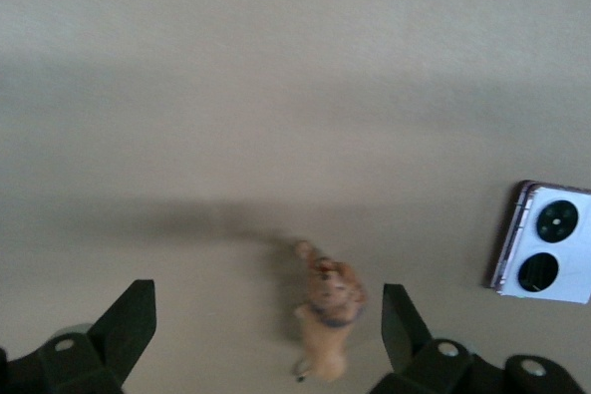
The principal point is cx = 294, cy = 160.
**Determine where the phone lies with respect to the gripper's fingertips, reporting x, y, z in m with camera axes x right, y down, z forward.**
0.196, 0.000, 0.108

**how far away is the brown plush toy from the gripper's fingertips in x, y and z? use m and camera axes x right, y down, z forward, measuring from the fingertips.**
0.032, 0.008, 0.034

